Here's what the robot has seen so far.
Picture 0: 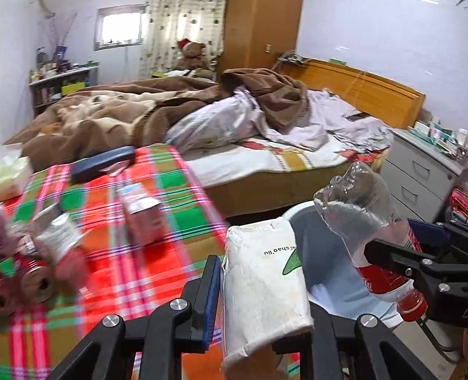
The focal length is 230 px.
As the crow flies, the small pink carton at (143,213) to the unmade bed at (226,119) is 0.589 metres.
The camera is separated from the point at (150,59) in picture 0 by 2.083 metres.
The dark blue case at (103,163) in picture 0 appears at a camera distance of 0.373 metres.
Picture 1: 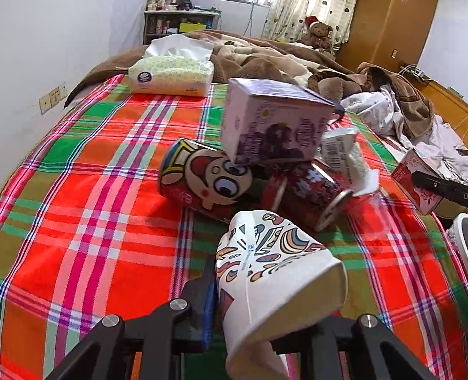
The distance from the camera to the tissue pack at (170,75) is 0.314 metres.
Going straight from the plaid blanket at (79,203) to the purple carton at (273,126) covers 0.165 metres.
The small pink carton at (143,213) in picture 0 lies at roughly 0.233 metres from the camera.
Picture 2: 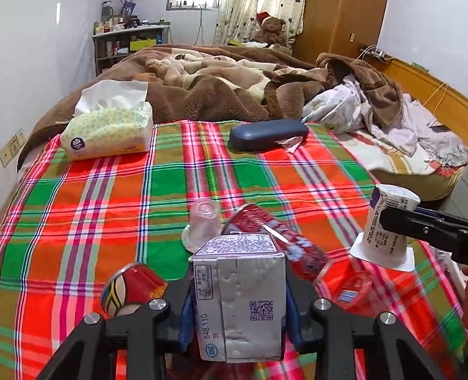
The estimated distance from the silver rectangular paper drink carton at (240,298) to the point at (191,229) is 0.126 metres.
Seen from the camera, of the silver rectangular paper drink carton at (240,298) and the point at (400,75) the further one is the point at (400,75).
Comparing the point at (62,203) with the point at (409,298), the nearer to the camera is the point at (409,298).
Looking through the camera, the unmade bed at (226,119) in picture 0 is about 0.751 metres away.
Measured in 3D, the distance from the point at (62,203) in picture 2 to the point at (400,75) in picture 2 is 2.152 metres.
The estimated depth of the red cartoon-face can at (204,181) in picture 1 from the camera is 0.147 metres.
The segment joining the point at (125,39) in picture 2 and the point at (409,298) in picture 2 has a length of 2.551 metres.
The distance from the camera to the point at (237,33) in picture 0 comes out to 1.904 metres.
